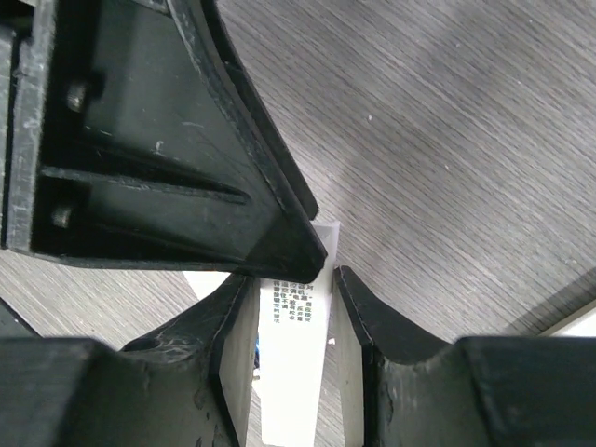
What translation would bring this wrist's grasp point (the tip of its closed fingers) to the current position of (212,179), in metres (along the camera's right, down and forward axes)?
(-0.022, -0.029, -0.045)

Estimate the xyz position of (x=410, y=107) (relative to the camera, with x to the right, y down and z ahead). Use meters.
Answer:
(0.054, -0.056, 0.192)

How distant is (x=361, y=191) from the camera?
0.211 m

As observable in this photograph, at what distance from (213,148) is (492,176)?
0.143m

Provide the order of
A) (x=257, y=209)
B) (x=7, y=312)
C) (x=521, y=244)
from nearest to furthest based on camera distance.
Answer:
(x=257, y=209) < (x=521, y=244) < (x=7, y=312)

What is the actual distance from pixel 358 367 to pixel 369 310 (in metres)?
0.022

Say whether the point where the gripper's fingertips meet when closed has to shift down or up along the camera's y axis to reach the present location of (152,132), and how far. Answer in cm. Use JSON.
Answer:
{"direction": "up", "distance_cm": 3.9}

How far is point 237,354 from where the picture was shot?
0.294 ft

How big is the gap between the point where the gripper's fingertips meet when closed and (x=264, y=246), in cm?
3.6

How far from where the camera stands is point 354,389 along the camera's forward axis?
84mm

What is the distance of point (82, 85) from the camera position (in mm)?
86

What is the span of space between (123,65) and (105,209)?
3.7 centimetres

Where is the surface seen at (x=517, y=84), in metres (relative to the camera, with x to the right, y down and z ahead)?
(0.097, -0.061, 0.175)

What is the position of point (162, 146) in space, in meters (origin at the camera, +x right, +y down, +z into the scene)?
(-0.033, -0.019, 0.099)

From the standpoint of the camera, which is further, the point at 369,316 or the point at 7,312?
the point at 7,312

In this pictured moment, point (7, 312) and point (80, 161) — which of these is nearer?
point (80, 161)

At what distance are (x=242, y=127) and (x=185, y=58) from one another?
0.063 feet

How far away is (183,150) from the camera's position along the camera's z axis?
100mm

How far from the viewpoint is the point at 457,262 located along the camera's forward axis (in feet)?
0.670

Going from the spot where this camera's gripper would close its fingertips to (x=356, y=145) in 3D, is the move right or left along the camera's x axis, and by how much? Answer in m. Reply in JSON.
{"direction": "right", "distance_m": 0.030}

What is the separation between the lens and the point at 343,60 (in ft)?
0.645

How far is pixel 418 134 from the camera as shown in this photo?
0.637ft

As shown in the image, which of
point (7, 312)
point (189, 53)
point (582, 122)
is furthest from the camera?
point (7, 312)

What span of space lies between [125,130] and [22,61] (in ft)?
0.079

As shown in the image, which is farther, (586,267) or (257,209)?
(586,267)

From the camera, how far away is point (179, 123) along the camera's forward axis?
0.314 ft

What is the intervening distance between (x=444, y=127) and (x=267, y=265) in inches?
4.72
